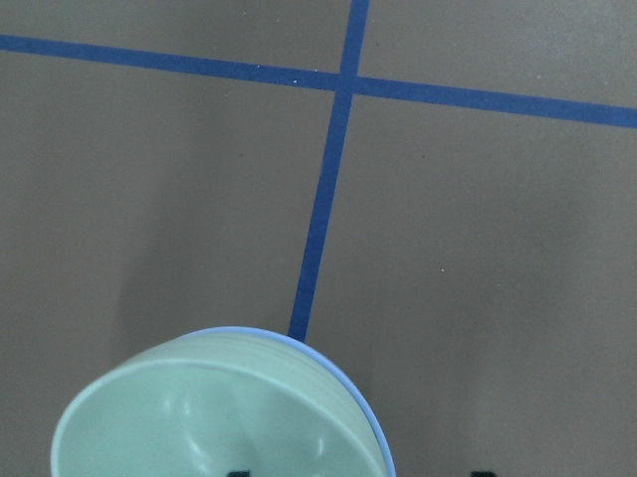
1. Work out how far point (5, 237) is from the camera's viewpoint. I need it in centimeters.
Around 28.3 centimetres.
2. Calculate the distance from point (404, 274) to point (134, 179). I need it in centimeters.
approx 16.6 centimetres
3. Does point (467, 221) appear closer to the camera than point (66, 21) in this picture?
yes
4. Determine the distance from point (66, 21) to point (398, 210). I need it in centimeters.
Close to 23.8 centimetres.
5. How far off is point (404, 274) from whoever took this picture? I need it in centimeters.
Estimated at 24.3 centimetres.
